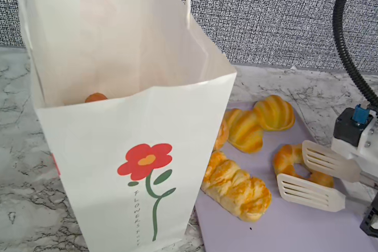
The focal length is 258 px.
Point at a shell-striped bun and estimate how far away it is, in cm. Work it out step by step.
Location: (274, 113)
Opposite edges: (268, 97), (282, 130)
Span in the image = √((282 − 268)² + (130 − 97)²) = 36 px
True span ≈ 6.6 cm
Distance = focal length × true span / span in the image = 258 × 6.6 / 36 = 47.3 cm
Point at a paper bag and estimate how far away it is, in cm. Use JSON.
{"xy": [124, 142], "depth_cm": 15.4}
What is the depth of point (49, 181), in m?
0.360
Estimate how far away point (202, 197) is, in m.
0.388
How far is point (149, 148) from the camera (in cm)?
17.1
